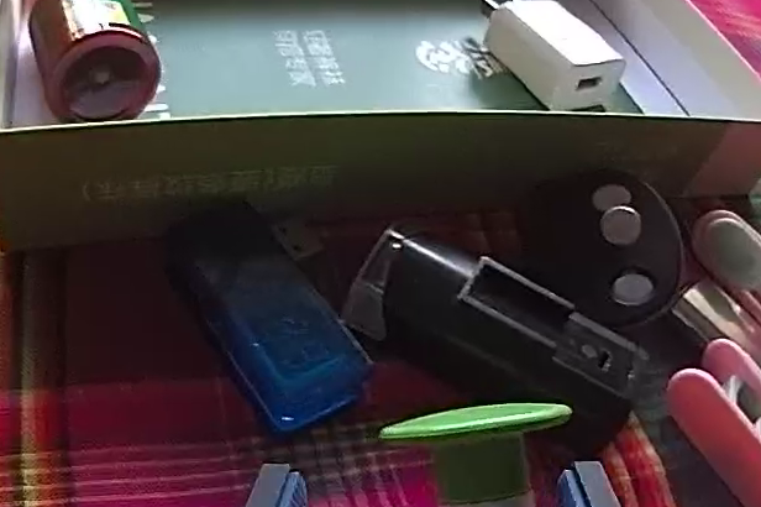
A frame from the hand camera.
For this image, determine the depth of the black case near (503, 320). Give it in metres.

That's 0.159m.

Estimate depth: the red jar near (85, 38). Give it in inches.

Somewhere near 6.5in.

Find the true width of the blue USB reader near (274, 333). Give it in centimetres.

roughly 2.4cm

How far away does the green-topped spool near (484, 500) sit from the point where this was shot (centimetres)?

Looks like 13.0cm.

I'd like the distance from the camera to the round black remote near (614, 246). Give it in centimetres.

Approximately 19.0cm.

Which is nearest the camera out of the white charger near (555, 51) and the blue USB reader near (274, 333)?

The blue USB reader is in front.

